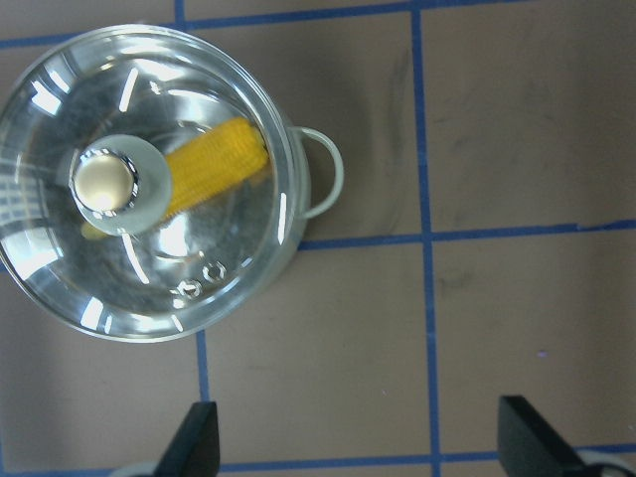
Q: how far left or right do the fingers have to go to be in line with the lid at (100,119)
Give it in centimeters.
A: left 19.2
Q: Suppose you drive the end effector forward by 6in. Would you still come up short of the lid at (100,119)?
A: yes
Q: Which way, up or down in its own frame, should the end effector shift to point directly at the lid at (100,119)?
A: up
